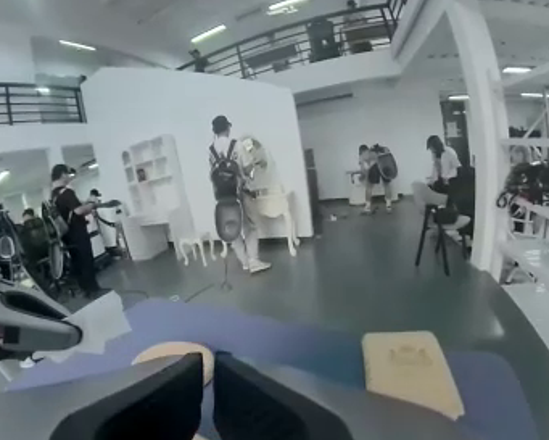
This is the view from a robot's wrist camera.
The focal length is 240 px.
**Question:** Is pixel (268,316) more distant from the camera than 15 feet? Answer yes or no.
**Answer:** No.

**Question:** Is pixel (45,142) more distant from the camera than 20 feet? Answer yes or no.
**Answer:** No.

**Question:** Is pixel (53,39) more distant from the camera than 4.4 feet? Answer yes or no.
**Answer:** Yes.

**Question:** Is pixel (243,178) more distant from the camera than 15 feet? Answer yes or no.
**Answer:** No.

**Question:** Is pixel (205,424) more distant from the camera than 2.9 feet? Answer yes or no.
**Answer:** No.

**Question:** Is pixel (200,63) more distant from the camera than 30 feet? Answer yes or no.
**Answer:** No.

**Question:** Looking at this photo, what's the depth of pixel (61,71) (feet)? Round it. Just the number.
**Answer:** 13

